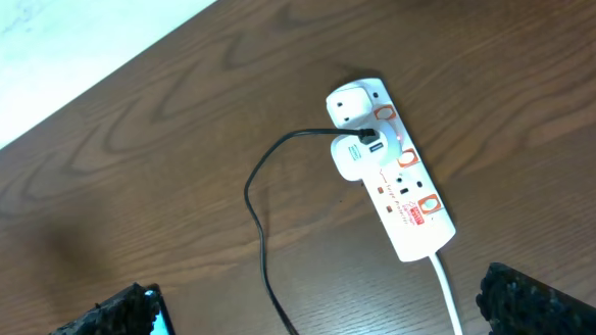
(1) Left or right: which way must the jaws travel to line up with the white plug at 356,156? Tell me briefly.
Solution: Right, that's it.
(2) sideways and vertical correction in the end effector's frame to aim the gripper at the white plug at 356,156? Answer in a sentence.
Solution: Move the gripper 5.3 cm to the right and 4.5 cm down.
